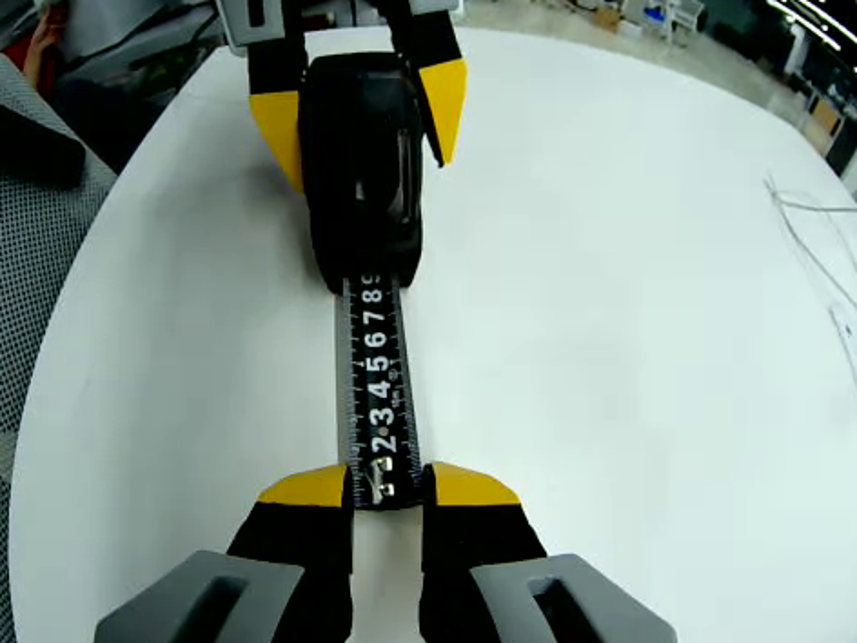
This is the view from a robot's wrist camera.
Relative to the camera, the tape measure at pixel (382, 456) sits at a depth of 12 centimeters.
